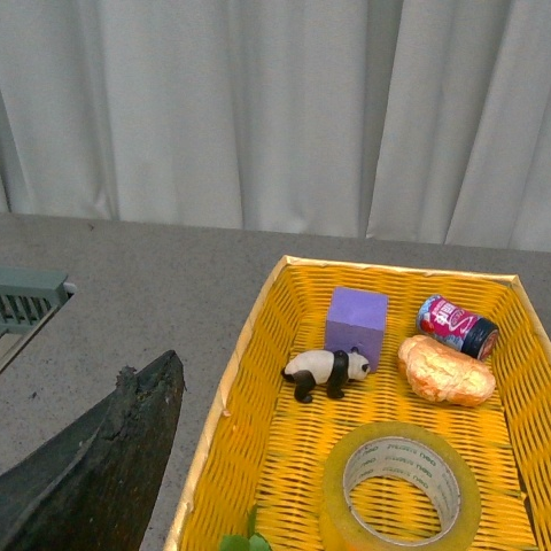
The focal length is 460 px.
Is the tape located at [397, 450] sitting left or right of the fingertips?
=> right
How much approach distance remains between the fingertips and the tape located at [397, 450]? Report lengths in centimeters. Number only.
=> 16.8
